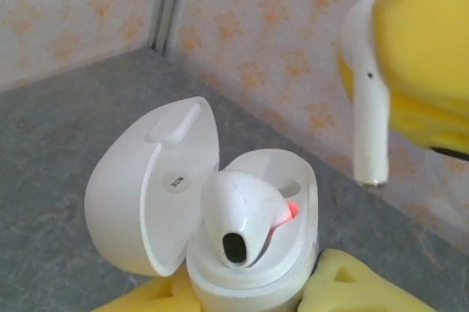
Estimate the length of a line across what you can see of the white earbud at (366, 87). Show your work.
Physical size ≈ 3.1 cm
Edge pixels: (357, 4), (377, 186)
Size in the image = sqrt((377 - 357)^2 + (186 - 4)^2) = 183 px
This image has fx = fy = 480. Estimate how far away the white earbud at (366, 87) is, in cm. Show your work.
Depth = focal length * physical size / size in the image = 480 * 3.1 / 183 = 8.1 cm
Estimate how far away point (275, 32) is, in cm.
78.2
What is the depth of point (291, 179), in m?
0.10
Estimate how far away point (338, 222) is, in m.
0.64
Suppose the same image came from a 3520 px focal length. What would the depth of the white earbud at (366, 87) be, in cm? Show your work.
Depth = focal length * physical size / size in the image = 3520 * 3.1 / 183 = 59.6 cm
